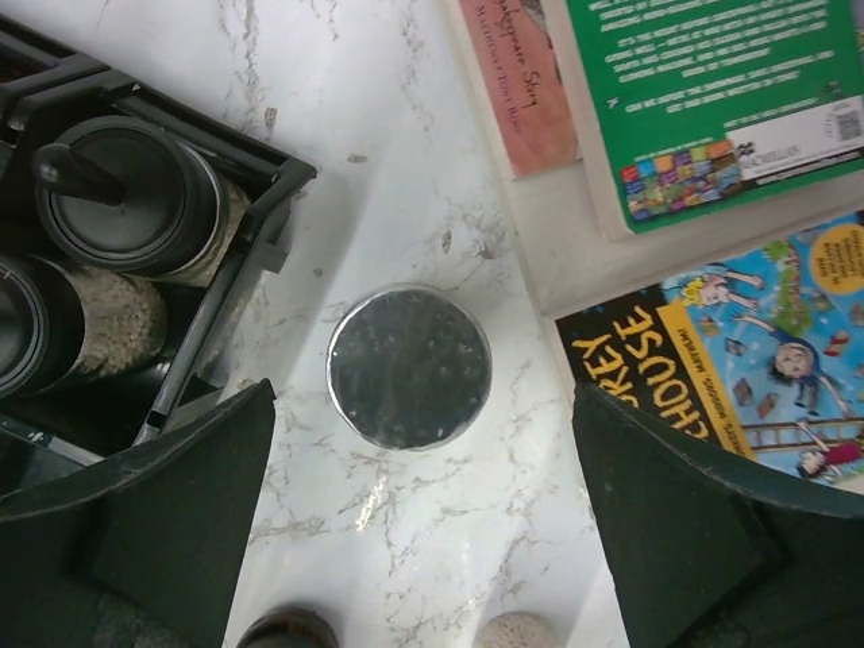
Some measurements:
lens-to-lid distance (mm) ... 178
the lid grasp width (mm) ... 56
